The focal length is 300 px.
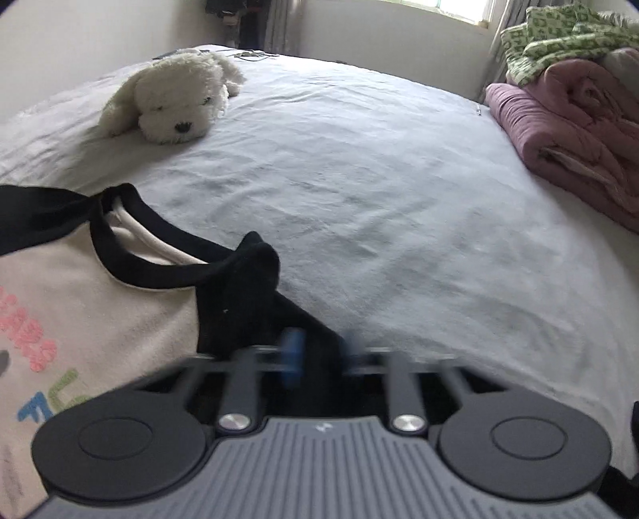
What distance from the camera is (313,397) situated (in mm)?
125

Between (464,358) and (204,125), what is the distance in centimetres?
37.9

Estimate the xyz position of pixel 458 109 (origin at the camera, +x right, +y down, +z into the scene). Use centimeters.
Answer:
(40.3, -46.1, 72.5)

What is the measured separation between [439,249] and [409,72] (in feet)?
6.794

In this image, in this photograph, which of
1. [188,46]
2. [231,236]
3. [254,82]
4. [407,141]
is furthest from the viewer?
[188,46]

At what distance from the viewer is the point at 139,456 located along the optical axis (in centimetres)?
4.1

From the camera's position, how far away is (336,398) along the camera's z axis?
0.126 metres

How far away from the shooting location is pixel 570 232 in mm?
306

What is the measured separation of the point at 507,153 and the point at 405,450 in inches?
24.85

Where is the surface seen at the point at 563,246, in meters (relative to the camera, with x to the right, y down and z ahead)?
(0.293, -0.022, 0.272)

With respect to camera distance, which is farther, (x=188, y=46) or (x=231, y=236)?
(x=188, y=46)

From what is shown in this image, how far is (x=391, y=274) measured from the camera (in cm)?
20.6

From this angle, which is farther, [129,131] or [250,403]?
[129,131]

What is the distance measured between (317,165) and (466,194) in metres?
0.176

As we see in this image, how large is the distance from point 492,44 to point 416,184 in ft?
6.290

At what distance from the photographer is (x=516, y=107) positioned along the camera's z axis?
526 millimetres

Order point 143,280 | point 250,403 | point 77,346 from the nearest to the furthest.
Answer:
point 250,403 → point 77,346 → point 143,280

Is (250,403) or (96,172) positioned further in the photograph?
(96,172)

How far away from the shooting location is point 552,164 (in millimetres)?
432

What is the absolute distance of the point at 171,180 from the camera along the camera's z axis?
257 millimetres

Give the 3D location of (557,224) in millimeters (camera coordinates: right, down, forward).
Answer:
(323, -55, 311)

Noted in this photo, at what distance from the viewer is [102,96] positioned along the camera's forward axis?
21.27 inches

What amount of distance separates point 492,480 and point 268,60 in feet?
3.944
